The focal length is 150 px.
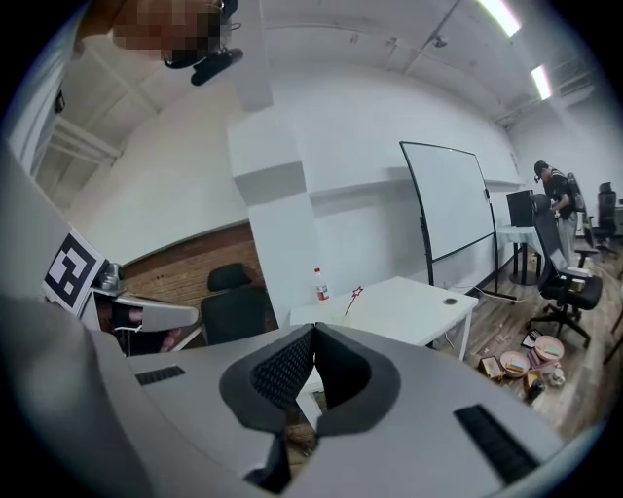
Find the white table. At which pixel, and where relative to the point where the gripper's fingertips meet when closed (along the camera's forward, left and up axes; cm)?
(409,302), offset (46.9, -43.9, -19.3)

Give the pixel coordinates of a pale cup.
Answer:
(340, 318)

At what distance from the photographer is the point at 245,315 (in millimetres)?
854

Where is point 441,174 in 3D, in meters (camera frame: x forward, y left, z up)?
(0.781, -0.903, 0.526)

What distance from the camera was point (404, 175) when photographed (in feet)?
3.20

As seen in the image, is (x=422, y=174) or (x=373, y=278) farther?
(x=373, y=278)

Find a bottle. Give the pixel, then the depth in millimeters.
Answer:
(318,285), 810 millimeters

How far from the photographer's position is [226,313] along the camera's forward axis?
852 mm

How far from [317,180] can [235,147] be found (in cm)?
54.6

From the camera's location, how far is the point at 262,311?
0.88 meters

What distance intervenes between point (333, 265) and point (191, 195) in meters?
1.16

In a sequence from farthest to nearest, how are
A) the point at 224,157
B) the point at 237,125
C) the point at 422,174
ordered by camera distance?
1. the point at 224,157
2. the point at 422,174
3. the point at 237,125

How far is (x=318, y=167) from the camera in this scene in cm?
91.9

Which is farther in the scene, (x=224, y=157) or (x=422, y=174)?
(x=224, y=157)

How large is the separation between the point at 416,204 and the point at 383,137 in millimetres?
617

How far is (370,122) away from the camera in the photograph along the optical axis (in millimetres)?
948

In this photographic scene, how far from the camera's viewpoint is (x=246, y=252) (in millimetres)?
1004

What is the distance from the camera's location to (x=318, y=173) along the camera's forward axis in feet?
3.01

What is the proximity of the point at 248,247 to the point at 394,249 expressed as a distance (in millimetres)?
1093

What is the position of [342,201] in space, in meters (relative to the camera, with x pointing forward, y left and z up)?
(1.023, -0.205, 0.339)
